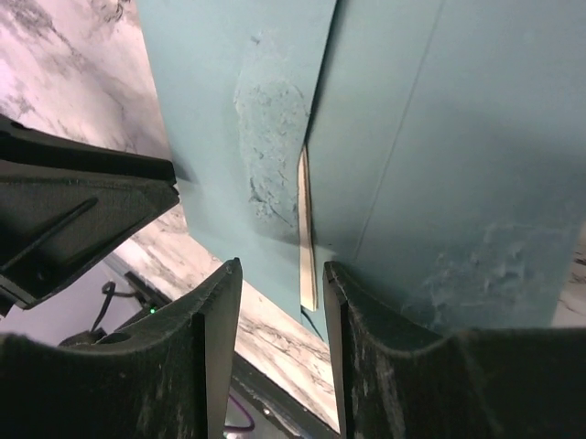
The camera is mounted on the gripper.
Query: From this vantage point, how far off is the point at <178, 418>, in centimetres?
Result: 7.2 cm
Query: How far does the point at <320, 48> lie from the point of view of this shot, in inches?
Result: 3.7 in
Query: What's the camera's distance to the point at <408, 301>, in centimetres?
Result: 12.8 cm
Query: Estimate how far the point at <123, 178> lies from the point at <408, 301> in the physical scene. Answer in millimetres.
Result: 133 mm
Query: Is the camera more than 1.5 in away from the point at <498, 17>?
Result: yes
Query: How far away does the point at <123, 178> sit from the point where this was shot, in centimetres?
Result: 16.3 cm
